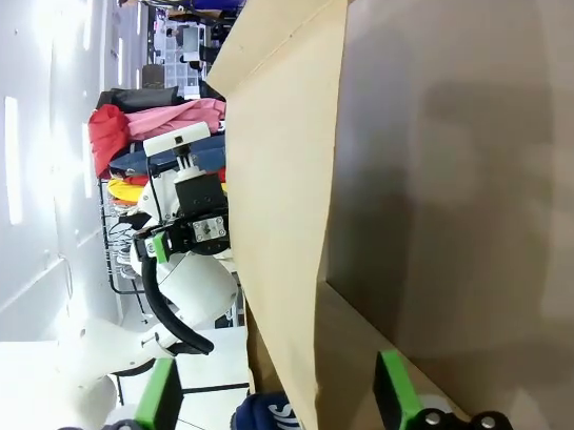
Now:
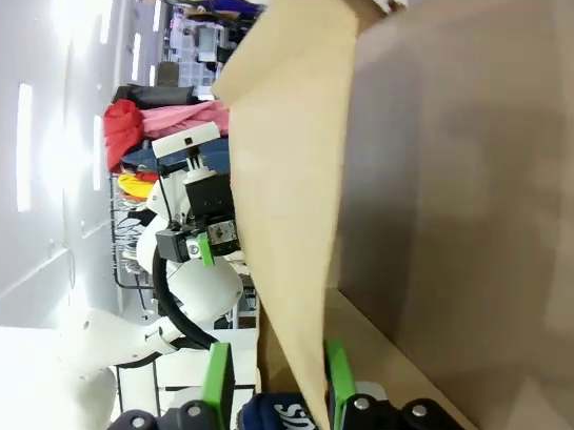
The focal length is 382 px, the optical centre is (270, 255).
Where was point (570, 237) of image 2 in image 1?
[564, 222]
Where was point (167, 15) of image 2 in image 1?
[149, 17]
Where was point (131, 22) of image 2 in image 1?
[113, 27]
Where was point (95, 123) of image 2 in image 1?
[83, 130]
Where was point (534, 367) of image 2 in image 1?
[533, 358]
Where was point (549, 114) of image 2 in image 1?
[535, 94]
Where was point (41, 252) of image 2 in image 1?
[37, 263]
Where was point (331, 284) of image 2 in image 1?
[321, 277]
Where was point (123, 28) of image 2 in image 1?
[106, 34]
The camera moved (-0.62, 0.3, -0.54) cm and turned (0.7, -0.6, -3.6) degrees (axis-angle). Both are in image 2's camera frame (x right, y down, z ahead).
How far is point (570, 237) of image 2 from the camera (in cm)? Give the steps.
In image 1: (564, 222)
Lens distortion: too large to triangulate
Depth by eye ≈ 11.7 cm
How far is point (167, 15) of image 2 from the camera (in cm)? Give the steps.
In image 1: (149, 17)
Lens distortion: too large to triangulate
Depth by eye ≈ 573.5 cm
